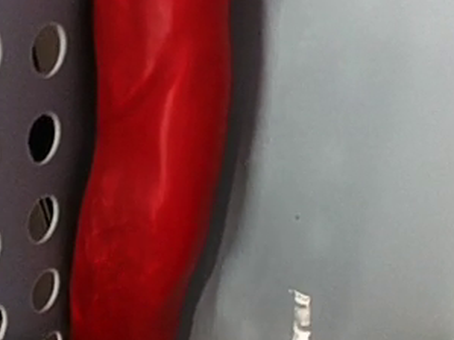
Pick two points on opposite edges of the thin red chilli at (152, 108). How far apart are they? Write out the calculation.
Actual size ≈ 2.1 cm
Endpoints: (98, 101), (227, 118)
Size in pixels = √((227 − 98)² + (118 − 101)²) = 130 px
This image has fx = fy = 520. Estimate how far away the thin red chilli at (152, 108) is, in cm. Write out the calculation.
Distance = focal length × actual size ÷ size in pixels = 520 × 2.1 ÷ 130 = 8.4 cm
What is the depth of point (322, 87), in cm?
8.9
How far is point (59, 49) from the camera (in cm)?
7.8
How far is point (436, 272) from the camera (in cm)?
8.9
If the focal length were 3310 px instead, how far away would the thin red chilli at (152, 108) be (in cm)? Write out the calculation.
Distance = focal length × actual size ÷ size in pixels = 3310 × 2.1 ÷ 130 = 53.5 cm
